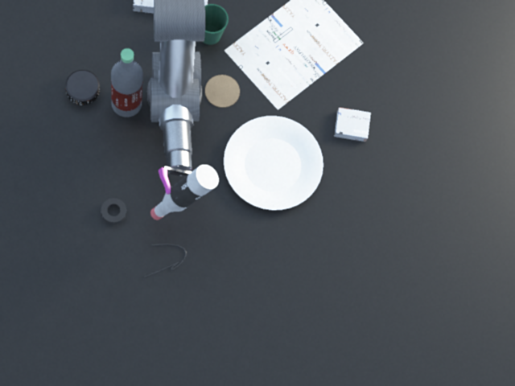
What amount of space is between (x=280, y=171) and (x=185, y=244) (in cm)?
30.4

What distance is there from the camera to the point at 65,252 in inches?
135.25

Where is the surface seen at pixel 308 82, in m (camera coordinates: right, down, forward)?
(0.131, -0.284, 3.636)

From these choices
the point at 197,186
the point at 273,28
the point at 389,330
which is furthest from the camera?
the point at 273,28

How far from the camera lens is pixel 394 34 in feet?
12.145

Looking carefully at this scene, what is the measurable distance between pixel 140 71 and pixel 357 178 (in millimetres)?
616

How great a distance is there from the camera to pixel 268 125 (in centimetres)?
357.1

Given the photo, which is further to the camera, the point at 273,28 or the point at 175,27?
the point at 273,28

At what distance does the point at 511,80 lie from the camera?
3.691 meters

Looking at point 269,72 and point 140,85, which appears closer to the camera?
point 140,85

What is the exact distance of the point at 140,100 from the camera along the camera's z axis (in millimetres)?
3515

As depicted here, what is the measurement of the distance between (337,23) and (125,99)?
24.49 inches

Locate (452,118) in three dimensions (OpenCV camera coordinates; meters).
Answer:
(0.501, -0.191, 3.641)

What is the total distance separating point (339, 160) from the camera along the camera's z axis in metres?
3.576

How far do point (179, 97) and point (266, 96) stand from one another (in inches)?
12.70

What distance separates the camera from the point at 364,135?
357.5 cm

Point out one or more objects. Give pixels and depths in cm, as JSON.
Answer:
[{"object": "plate", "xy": [273, 162], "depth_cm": 355.3}, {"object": "bottle", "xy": [126, 85], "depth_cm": 337.7}]

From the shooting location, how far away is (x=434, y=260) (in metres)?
3.516
